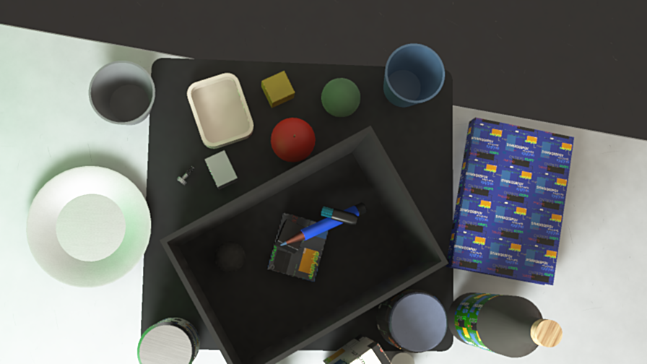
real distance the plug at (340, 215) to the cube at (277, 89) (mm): 207
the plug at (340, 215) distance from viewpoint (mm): 1098
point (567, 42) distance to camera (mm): 2000
